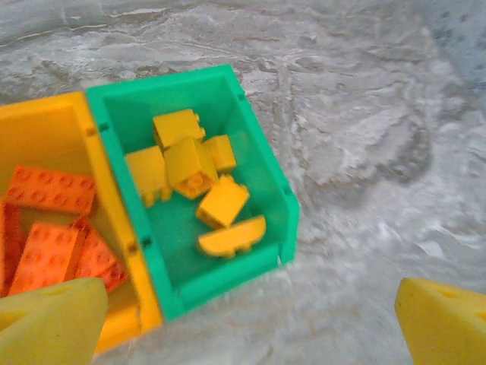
Operator: Q: how far are the fingertips from the orange-red lego at pixel column 34, row 188, in m?
Robot: 0.227 metres
Operator: Q: how far are the fingertips from the orange-yellow container at pixel column 49, row 132, in m?
Robot: 0.214 metres
